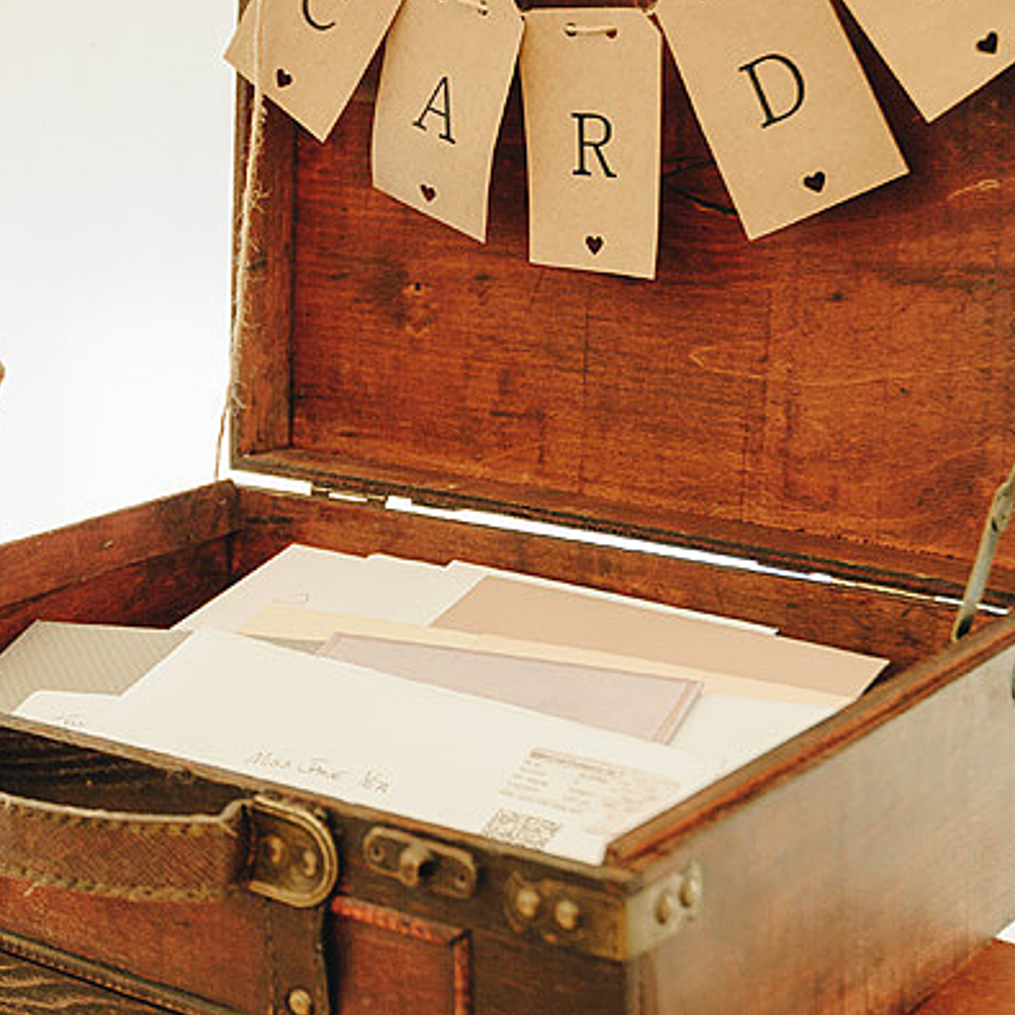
Input: For the log: distance between the stack of envelopes near [440, 692] and the cream card near [386, 746]? (Unit: cm)
Output: ~3.3 centimeters
Input: Determine whether the open suitcase lid near [733, 327] is located at a distance greater than 200 centimeters from the camera. Reply YES or NO.
Output: NO
Input: How far is the spot at [119, 774] from the twine string near [260, 101]? (Unit: cm)
Output: ~36.8 centimeters
Input: Of the twine string near [260, 101] and the stack of envelopes near [440, 692], which sits deeper in the scene?
Output: the twine string
Input: From where this photo was taken, how far away is the cream card near [386, 746]? (Unit: cm)
Output: ~84.8 centimeters
Input: depth check: the spot at [895, 476] vs the spot at [119, 774], which is farther
Output: the spot at [895, 476]
